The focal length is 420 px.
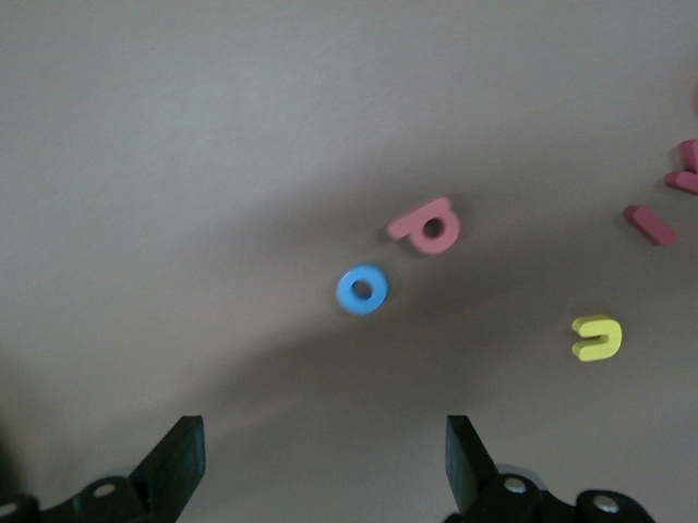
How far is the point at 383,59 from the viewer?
0.639 feet

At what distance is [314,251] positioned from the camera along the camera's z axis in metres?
0.214

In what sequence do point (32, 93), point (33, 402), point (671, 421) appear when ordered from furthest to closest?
point (671, 421) > point (33, 402) > point (32, 93)

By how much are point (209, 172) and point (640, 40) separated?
0.215 m

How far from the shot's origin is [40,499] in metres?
0.236

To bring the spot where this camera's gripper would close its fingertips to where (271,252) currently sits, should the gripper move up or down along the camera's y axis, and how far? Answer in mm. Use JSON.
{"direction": "up", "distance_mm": 69}

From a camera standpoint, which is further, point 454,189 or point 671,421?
point 671,421

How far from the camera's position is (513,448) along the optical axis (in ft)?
0.813

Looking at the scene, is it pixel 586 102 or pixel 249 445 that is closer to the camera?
pixel 586 102

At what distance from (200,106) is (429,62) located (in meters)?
0.108

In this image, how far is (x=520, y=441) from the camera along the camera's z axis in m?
0.247

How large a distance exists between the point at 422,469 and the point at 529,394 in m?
0.076

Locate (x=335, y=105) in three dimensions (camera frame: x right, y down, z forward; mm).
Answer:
(-8, -76, 198)

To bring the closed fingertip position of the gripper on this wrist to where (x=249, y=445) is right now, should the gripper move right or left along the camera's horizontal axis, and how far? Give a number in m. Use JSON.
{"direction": "left", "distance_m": 0.048}

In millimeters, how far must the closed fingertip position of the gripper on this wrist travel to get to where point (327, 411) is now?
73

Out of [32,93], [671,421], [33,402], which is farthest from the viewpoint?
[671,421]

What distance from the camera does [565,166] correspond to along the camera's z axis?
0.212 meters

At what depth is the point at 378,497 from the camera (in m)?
0.250

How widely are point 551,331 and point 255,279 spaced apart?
16.3 cm

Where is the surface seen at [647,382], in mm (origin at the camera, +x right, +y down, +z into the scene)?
(172, 68, 244)

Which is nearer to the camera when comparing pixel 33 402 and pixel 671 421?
pixel 33 402

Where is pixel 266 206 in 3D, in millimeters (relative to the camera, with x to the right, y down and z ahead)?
(-42, -29, 207)

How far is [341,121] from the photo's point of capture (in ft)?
0.656

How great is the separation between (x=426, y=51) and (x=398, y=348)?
14.8 cm

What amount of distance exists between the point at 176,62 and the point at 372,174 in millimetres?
103

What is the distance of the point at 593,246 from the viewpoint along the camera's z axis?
22.2cm

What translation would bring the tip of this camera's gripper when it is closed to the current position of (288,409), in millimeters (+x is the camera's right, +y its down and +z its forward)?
(-25, 17, 69)
